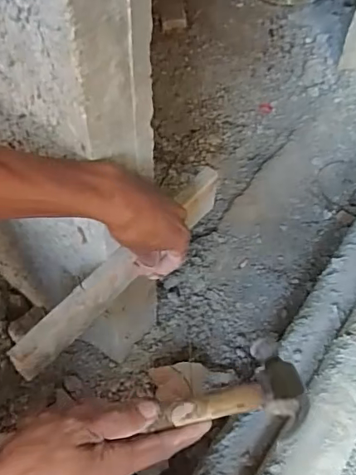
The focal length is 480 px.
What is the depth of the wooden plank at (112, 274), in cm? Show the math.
Edges: (14, 369), (218, 178)
Real span ≈ 32.1 cm
Apparent span = √((218 - 14)² + (369 - 178)²) = 279 px
Depth = focal length × real span / apparent span = 480 × 32.1 / 279 = 55.2 cm
